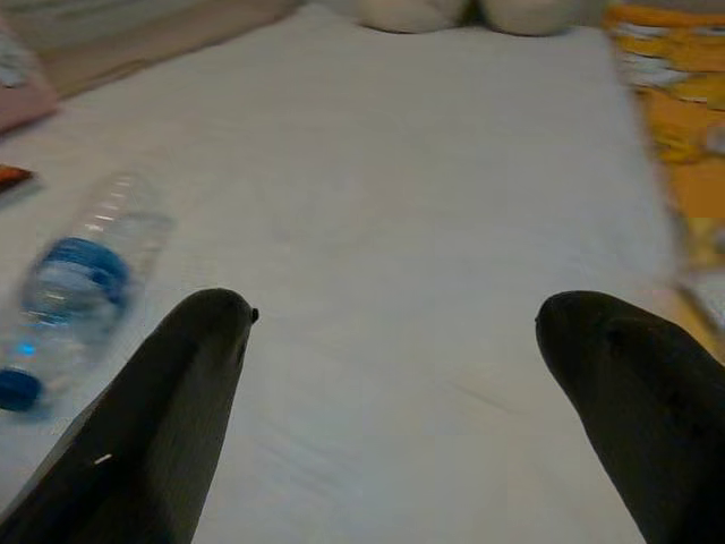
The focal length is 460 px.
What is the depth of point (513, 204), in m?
0.434
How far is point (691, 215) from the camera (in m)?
0.391
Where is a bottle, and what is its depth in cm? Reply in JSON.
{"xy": [76, 291], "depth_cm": 30.8}
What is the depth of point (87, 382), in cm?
29.6
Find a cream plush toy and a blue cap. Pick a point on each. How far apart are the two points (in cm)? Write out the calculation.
Cream plush toy: at (527, 17), depth ~ 89.8 cm
Blue cap: at (20, 388), depth ~ 26.8 cm
Gap across the image ~ 77.9 cm
Depth gap = 89.8 - 26.8 = 63.0 cm
Total distance = sqrt(gap across the image**2 + depth gap**2) = sqrt(77.9**2 + 63.0**2) = 100.2 cm
